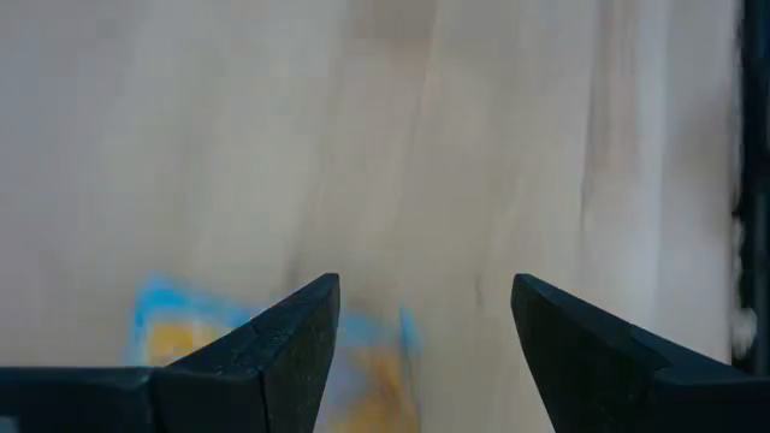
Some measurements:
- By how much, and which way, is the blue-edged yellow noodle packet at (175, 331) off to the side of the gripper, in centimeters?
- 11 centimeters to the left
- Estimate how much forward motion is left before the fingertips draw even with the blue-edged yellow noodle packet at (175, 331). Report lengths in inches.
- roughly 2 inches
